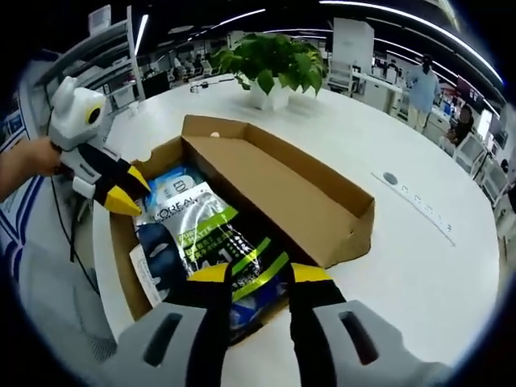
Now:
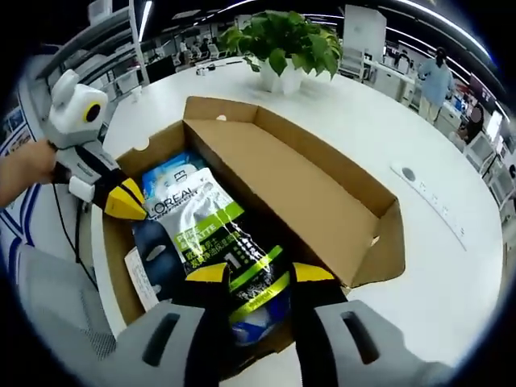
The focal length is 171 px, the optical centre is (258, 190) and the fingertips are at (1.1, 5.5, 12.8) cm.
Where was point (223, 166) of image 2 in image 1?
[218, 176]
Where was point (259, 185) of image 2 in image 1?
[250, 192]
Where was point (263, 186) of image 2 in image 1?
[254, 193]
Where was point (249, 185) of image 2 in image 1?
[240, 190]
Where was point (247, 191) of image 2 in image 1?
[241, 197]
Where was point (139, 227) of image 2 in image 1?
[144, 228]
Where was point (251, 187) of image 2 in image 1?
[242, 192]
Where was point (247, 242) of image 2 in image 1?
[238, 239]
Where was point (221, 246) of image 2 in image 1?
[216, 243]
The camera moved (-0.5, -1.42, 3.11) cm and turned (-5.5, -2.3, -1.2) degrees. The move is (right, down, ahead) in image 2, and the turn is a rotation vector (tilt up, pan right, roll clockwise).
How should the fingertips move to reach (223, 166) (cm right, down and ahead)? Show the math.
Match in image 1: (218, 176)
Lens distortion: small
Without the rotation = (218, 176) rotated by (5.5, 2.3, 1.2) degrees = (225, 159)
Disparity in y = 159 − 166 = -7 px, too small to triangulate
Depth ≈ 16.8 cm
Right of the camera = (x − centre x) × depth ÷ focal length = (223 − 258) × 16.8 ÷ 171 = -3.4 cm
Down from the camera = (y − centre y) × depth ÷ focal length = (166 − 190) × 16.8 ÷ 171 = -2.4 cm
Offset = (right, down, depth) − fingertips = (-3.4, -2.4, 16.8) − (1.1, 5.5, 12.8) = (-4.5, -7.9, 4.0) cm
If I closed now, would that point be between the fingertips? no
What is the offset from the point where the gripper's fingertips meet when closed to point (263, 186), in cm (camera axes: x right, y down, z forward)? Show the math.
Match in image 1: (254, 193)
Lens distortion: small
Without the rotation = (254, 193) rotated by (5.5, 2.3, 1.2) degrees = (261, 177)
Disparity in y = 177 − 186 = -9 px, too small to triangulate
Depth ≈ 14.8 cm
Right of the camera = (x − centre x) × depth ÷ focal length = (263 − 258) × 14.8 ÷ 171 = 0.4 cm
Down from the camera = (y − centre y) × depth ÷ focal length = (186 − 190) × 14.8 ÷ 171 = -0.3 cm
Offset = (right, down, depth) − fingertips = (0.4, -0.3, 14.8) − (1.1, 5.5, 12.8) = (-0.7, -5.8, 2.0) cm
If I closed now, would that point be between the fingertips? no
